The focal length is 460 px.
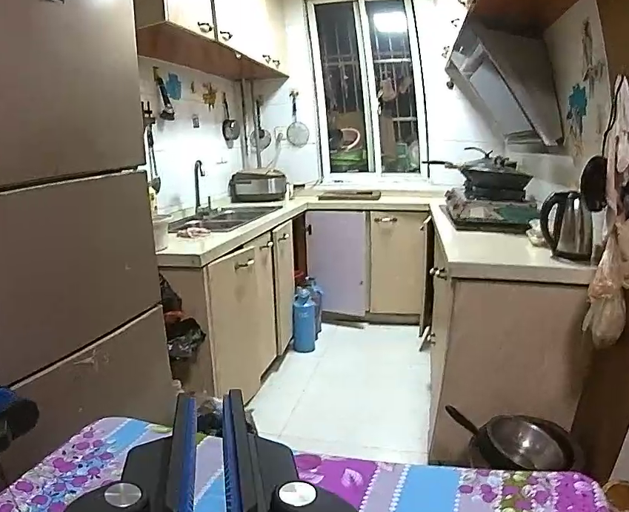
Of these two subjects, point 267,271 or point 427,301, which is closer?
point 267,271

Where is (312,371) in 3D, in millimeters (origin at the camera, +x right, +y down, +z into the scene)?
(0, 603, 2370)

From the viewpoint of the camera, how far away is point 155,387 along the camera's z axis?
3.580 feet

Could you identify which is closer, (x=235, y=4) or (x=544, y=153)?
(x=544, y=153)

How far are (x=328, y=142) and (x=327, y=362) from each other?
164.9 centimetres

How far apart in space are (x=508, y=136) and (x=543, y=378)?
4.524 ft

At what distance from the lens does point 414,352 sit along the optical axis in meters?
2.556

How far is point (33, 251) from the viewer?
28.11 inches

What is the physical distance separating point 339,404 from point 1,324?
1641 mm

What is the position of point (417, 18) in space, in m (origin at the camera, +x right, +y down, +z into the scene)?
(0.823, -1.677, 2.929)

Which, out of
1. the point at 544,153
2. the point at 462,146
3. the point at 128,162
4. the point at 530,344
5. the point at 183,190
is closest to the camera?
the point at 128,162

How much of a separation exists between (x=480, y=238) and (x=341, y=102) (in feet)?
6.352

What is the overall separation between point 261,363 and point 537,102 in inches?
67.83

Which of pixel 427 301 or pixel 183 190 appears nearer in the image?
pixel 183 190

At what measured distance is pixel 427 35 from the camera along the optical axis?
2943 millimetres

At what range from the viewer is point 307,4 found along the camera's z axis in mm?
3039

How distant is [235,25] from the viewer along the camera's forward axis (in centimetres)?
214.8

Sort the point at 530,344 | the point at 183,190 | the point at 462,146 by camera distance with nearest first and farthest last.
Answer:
the point at 530,344, the point at 183,190, the point at 462,146

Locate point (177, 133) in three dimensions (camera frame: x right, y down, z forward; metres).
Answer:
(-0.731, -0.682, 2.380)

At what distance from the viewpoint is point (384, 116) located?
10.551 ft

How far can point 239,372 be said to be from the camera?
6.057 ft

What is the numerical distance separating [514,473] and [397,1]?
324.4 cm

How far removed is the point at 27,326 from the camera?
0.700 m
